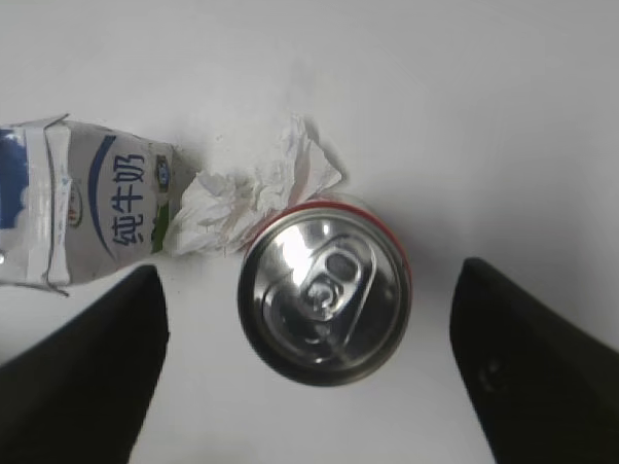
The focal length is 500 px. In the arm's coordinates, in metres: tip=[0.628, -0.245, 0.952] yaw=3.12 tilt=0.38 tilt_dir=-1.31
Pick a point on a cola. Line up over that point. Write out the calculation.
Cola: at (326, 292)
Going straight down, the gripper lands at: (320, 275)
Error right in the image ~ 0.002 m
Error up in the image ~ -0.006 m
Image right, in the arm's axes = (cos(yaw), sin(yaw)) = (cos(3.12), sin(3.12)) = (-1.000, 0.022)
Image up, in the arm's axes = (-sin(yaw), cos(yaw)) = (-0.022, -1.000)
Move = error right * image right + error up * image up = 0.002 * (-1.000, 0.022) + (-0.006) * (-0.022, -1.000) = (-0.002, 0.006) m
New position = tip + move = (0.628, -0.245) + (-0.002, 0.006) = (0.626, -0.239) m
Length of the move = sqrt((-0.002)**2 + 0.006**2) = 0.006 m
Lined up already (within 0.02 m)? 0.006 < 0.02, so yes
